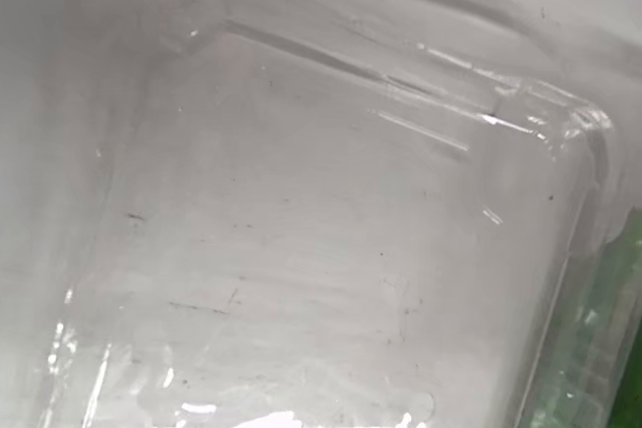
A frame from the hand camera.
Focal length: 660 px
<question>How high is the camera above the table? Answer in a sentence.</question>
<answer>It's 172 mm up.</answer>
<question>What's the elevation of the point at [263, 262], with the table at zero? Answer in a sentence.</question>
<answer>Its height is 0 mm.</answer>
